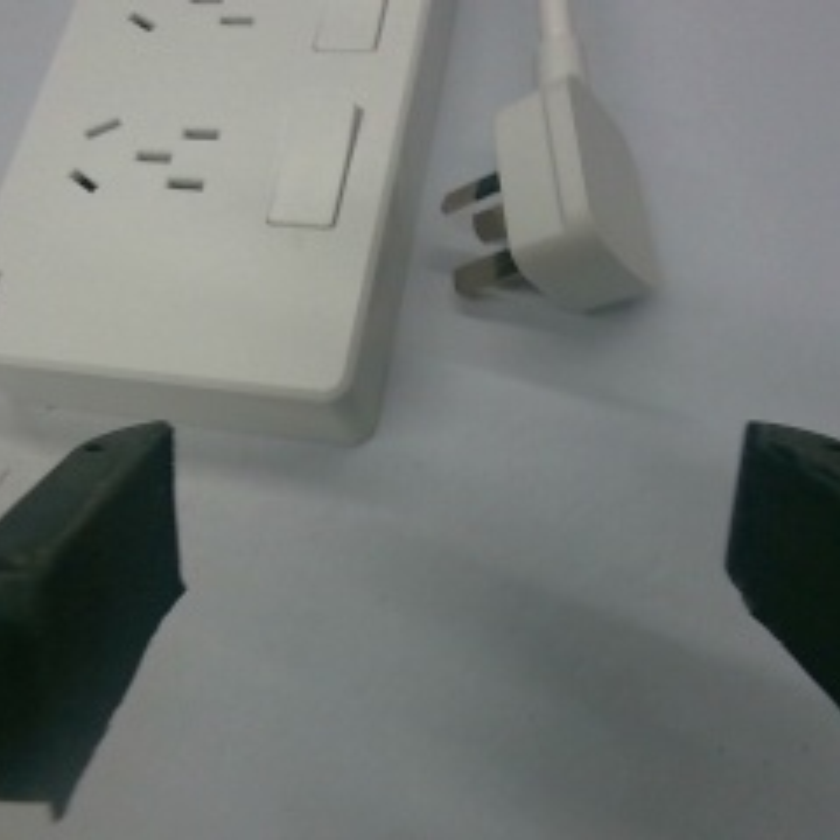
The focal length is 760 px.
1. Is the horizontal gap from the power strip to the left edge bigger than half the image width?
No.
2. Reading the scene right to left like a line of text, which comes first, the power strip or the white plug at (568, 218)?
The white plug.
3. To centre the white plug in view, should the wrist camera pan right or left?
Right.
